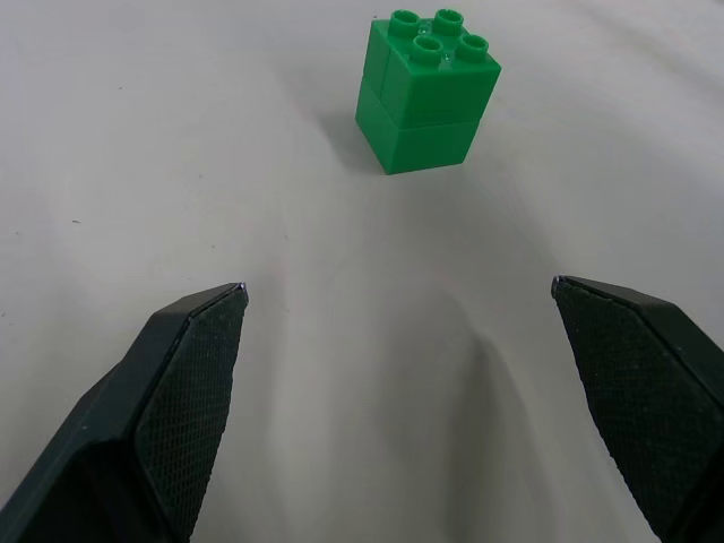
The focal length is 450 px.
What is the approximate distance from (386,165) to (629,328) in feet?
0.339

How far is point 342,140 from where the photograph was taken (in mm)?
168

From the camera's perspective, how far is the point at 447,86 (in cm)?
13.6

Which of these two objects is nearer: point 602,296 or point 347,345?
point 602,296

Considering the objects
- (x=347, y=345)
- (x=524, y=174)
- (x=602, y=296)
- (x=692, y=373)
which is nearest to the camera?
(x=692, y=373)

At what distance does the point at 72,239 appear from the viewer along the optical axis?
0.408 feet

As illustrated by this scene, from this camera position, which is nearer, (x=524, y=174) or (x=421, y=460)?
(x=421, y=460)

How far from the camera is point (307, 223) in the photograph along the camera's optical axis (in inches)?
5.50

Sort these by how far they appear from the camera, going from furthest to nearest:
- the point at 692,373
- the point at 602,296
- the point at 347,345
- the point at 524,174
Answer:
the point at 524,174 → the point at 347,345 → the point at 602,296 → the point at 692,373

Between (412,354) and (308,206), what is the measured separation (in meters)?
0.060

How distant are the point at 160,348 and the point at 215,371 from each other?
0.67 inches

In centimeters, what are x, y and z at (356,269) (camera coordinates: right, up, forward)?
(-0.1, 0.1, 13.1)

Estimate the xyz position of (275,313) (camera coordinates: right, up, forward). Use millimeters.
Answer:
(-23, -11, 118)

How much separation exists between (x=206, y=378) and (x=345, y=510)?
4.2 centimetres

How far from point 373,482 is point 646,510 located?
0.166ft

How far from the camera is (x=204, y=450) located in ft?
0.246

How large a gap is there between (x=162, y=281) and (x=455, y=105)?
0.338ft

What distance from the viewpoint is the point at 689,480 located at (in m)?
0.060

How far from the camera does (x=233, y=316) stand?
9.2 centimetres

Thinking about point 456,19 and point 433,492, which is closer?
point 433,492

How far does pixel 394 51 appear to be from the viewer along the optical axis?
0.134 meters

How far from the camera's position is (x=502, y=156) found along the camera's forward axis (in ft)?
0.579

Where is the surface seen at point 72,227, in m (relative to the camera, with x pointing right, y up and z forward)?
(-0.083, 0.013, 0.127)
